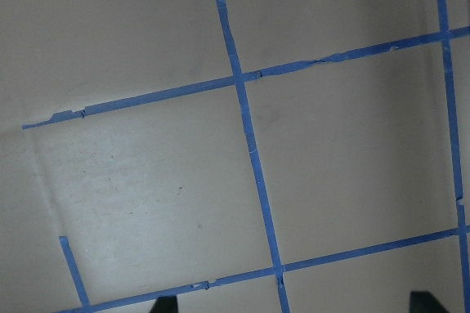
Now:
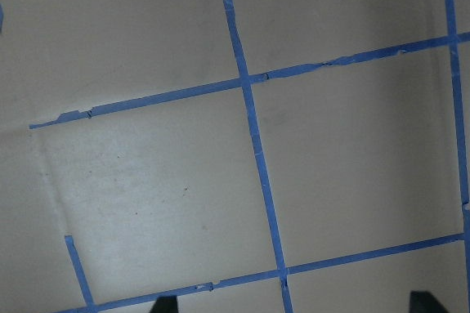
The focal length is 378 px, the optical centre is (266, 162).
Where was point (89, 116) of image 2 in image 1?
[82, 116]
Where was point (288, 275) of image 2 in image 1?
[284, 273]
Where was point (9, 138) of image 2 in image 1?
[2, 139]
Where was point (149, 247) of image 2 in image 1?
[145, 246]
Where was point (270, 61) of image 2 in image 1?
[264, 59]
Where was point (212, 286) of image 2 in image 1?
[208, 285]
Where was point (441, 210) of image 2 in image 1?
[436, 205]
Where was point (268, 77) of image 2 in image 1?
[261, 74]
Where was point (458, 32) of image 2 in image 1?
[450, 28]
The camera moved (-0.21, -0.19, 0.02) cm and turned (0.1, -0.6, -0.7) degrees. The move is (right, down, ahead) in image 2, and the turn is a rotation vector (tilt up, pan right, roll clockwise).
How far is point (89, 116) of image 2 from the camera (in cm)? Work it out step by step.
Same point in image 1: (82, 116)
Lens distortion: small
Corrected for the turn = (82, 116) rotated by (-0.1, 0.6, 0.7) degrees = (87, 115)
Shift in x = 87 - 89 = -2 px, too small to triangulate
Estimated depth: about 42.8 cm
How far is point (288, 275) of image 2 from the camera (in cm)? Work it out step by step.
Same point in image 1: (284, 273)
Lens distortion: small
Corrected for the turn = (284, 273) rotated by (-0.1, 0.6, 0.7) degrees = (287, 274)
Shift in x = 287 - 288 = -1 px, too small to triangulate
Estimated depth: about 48.0 cm
